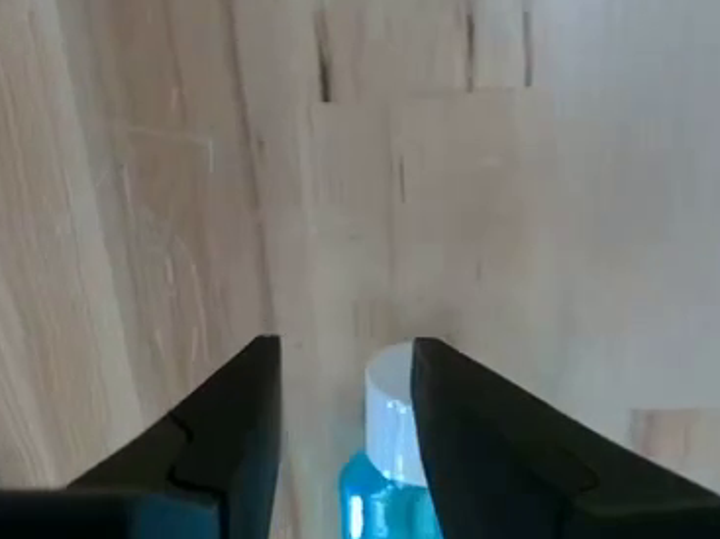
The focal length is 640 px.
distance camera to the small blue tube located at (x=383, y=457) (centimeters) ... 13.8
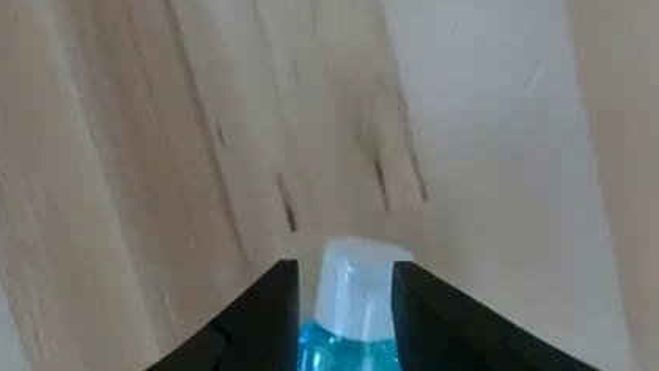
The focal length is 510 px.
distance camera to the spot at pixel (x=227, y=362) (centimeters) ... 6.3
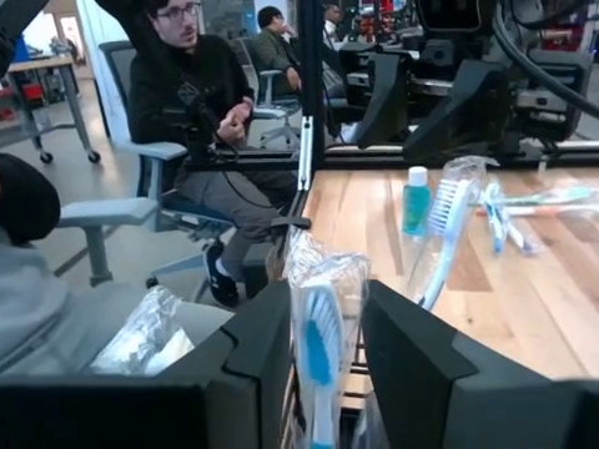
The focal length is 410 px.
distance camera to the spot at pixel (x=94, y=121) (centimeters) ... 515.1
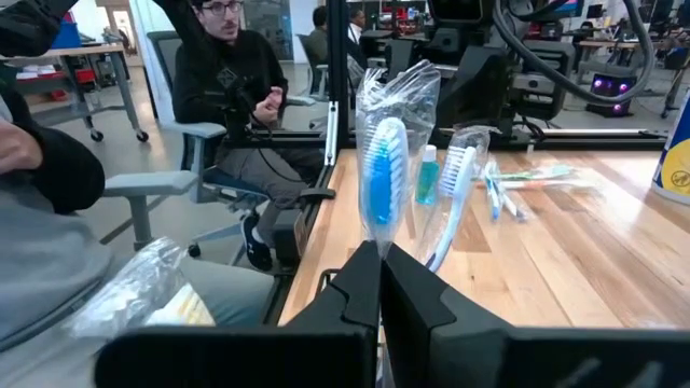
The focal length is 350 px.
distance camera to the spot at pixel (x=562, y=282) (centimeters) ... 37.5
